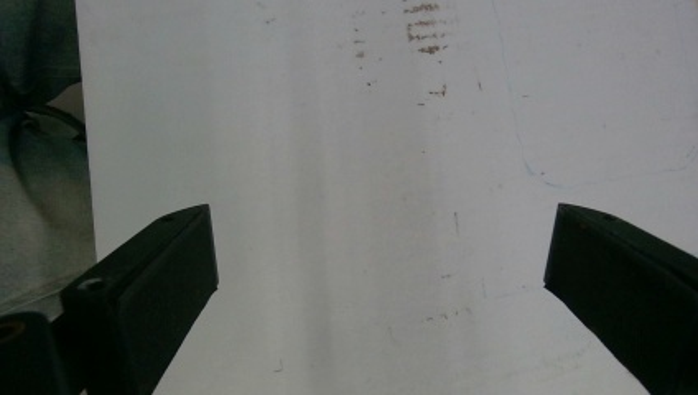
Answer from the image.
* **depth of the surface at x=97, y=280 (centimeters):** 6.1
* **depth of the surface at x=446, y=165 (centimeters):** 26.4
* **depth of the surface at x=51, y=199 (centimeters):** 30.7
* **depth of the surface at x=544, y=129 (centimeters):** 28.1
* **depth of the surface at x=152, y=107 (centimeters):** 23.3
